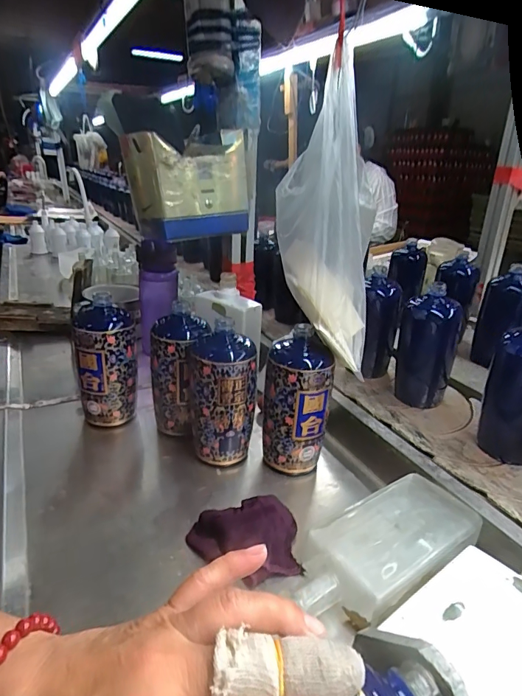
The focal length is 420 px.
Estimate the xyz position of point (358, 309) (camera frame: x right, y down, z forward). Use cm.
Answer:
(11.2, -4.4, 48.5)

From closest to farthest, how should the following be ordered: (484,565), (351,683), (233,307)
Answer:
(351,683)
(484,565)
(233,307)

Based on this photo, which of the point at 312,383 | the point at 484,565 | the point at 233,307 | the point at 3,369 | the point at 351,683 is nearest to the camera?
the point at 351,683

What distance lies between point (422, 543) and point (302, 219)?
1.207ft

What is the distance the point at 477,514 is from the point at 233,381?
0.300m

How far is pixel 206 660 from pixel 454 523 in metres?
0.334

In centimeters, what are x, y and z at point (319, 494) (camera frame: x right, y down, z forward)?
(7.2, 18.0, 52.3)

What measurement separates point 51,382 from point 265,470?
1.546ft

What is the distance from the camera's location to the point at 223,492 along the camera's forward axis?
0.508 meters

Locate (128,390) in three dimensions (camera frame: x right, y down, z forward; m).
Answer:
(-0.192, 0.062, 0.617)

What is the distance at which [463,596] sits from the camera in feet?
1.155

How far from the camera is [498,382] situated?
21.72 inches

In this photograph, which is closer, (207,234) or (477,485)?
(477,485)

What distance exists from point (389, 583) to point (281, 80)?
1.994 metres

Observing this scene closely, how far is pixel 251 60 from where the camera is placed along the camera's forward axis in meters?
0.598

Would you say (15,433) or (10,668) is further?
(15,433)

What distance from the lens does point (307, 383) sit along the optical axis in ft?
1.614

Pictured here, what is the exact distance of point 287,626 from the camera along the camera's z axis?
7.94 inches

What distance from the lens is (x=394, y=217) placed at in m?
2.109

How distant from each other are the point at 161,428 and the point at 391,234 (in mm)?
1893

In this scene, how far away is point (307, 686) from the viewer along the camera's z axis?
0.179m

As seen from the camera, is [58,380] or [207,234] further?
[58,380]

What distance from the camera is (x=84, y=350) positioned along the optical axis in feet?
1.872
